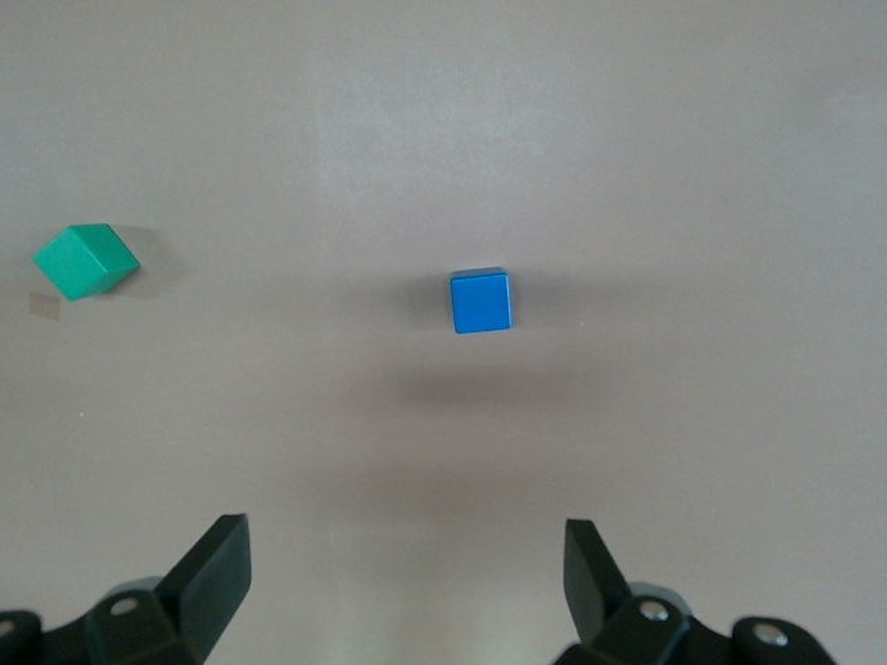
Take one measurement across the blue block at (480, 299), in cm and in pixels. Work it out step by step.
Physical span ≈ 5.0 cm
Edges: (451, 303), (509, 297)
Span in the image = √((509 - 451)² + (303 - 297)²) = 58 px
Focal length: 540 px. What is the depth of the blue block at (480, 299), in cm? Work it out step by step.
Distance from the camera = focal length · physical span / span in the image = 540 · 5.0 / 58 = 46.6 cm
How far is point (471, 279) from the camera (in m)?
0.459
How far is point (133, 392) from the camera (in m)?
0.545
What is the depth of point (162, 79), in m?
0.468
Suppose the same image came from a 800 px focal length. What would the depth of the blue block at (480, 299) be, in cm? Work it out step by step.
Distance from the camera = focal length · physical span / span in the image = 800 · 5.0 / 58 = 69.0 cm
